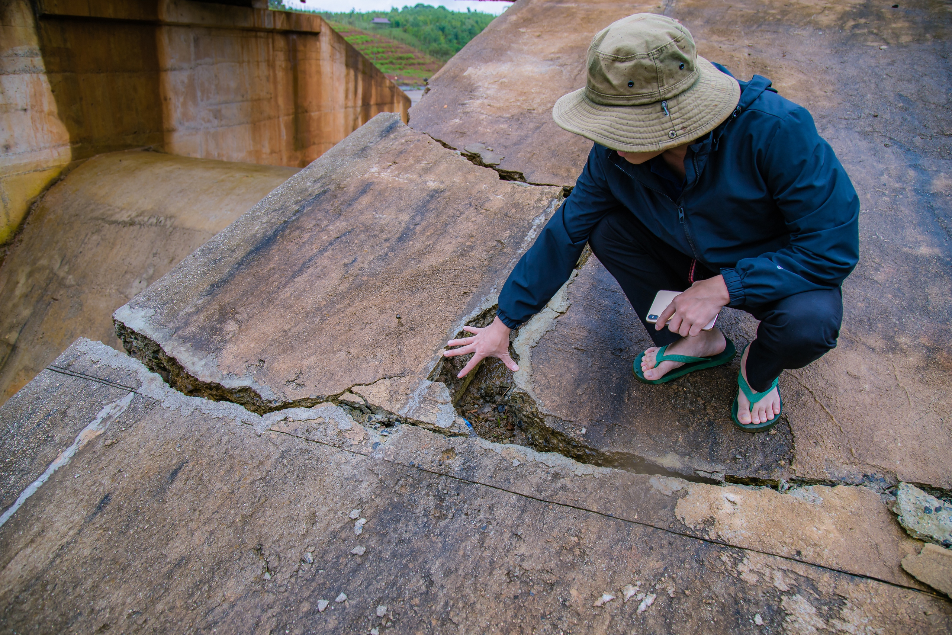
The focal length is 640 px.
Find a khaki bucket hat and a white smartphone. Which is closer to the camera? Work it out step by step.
Khaki bucket hat: pixel (647, 87), depth: about 108.2 cm
White smartphone: pixel (663, 305), depth: about 136.6 cm
Depths: 108.2 < 136.6
Closer: khaki bucket hat
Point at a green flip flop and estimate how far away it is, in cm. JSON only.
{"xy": [687, 361], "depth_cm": 144.2}
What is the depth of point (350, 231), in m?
2.037
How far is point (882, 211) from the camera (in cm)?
194.6
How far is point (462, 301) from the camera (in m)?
1.729
